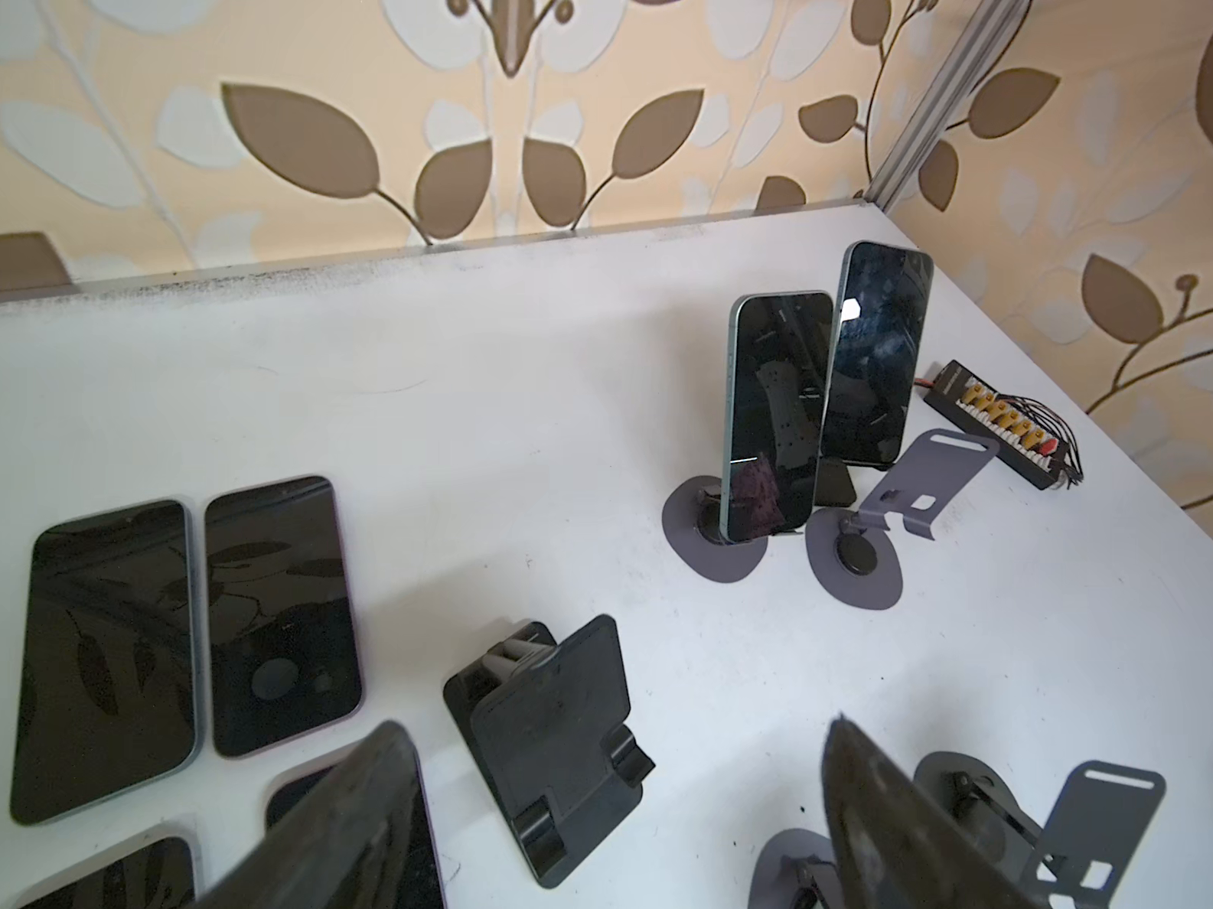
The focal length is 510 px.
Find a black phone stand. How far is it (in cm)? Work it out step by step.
Location: (538, 702)
Edge pixels: (486, 783), (629, 710)
Span in the image = √((629 − 486)² + (783 − 710)²) = 161 px
Physical span ≈ 7.2 cm
Depth = focal length × physical span / span in the image = 510 × 7.2 / 161 = 22.8 cm
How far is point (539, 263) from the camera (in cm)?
52.0
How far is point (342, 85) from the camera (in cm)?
39.0
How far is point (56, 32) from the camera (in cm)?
30.6
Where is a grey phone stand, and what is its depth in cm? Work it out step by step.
Location: (716, 559)
Edge pixels: (675, 489), (746, 575)
Span in the image = √((746 − 675)² + (575 − 489)²) = 112 px
Physical span ≈ 8.2 cm
Depth = focal length × physical span / span in the image = 510 × 8.2 / 112 = 37.3 cm
